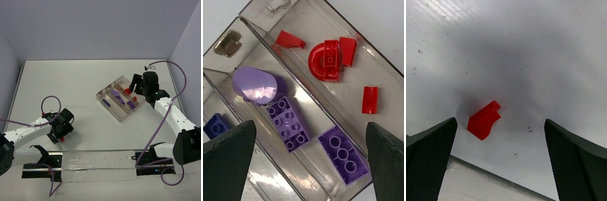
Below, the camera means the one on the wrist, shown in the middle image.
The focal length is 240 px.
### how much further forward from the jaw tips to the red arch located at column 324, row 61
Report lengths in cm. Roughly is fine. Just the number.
13

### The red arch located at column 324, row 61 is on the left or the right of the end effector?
right

